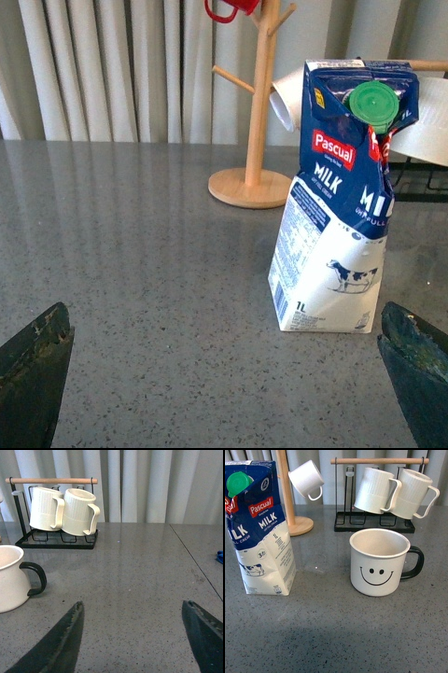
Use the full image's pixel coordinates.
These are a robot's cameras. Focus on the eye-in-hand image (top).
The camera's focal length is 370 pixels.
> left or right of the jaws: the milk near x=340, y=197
Right, that's it.
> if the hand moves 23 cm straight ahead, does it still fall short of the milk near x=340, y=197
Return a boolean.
False
